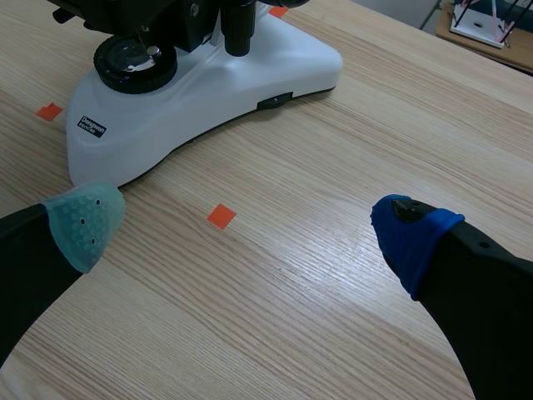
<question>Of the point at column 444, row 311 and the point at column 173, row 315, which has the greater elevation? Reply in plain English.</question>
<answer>It's the point at column 444, row 311.</answer>
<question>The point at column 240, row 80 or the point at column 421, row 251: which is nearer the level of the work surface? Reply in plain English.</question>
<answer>The point at column 240, row 80 is lower.</answer>
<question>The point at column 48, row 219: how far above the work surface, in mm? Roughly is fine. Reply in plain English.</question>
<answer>Its height is 193mm.</answer>
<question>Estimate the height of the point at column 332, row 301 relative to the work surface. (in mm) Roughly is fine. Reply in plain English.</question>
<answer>It's 0mm up.</answer>
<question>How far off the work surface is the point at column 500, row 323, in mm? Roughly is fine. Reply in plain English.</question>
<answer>It's 211mm up.</answer>
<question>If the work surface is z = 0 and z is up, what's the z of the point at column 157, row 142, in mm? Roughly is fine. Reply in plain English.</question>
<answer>It's 40mm up.</answer>
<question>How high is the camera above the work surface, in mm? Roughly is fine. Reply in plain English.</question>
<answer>The camera is at 276mm.</answer>
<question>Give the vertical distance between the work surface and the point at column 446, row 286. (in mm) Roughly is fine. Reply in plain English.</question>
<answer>It's 197mm up.</answer>
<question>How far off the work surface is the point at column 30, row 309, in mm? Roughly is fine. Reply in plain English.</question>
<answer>It's 184mm up.</answer>
